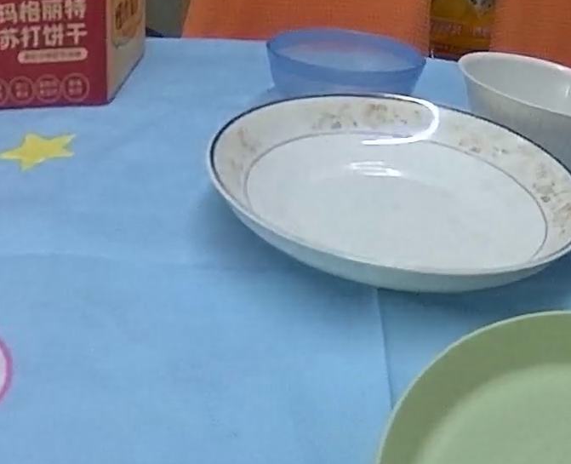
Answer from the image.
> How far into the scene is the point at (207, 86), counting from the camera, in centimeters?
44.2 centimeters.
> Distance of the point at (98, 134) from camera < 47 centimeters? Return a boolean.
True
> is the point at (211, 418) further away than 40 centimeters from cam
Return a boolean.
False
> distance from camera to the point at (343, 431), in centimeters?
18.5 centimeters.
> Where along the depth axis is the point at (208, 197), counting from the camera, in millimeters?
305 millimeters.
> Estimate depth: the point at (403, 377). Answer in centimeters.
20.6 centimeters.
